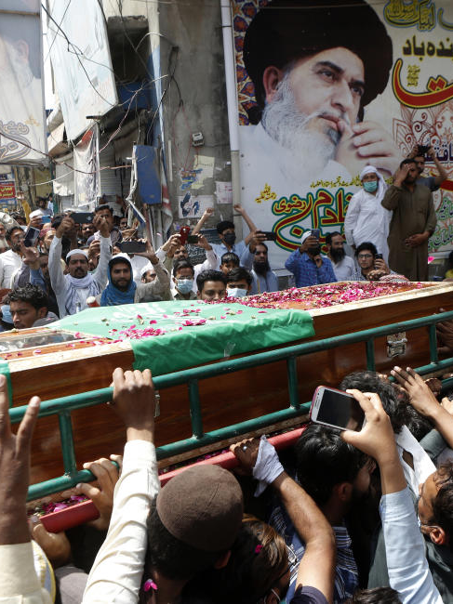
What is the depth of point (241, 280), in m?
5.211
